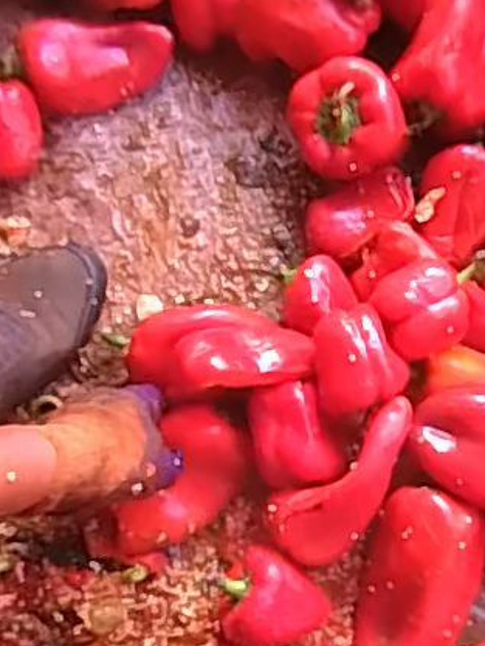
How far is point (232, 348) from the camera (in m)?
0.615
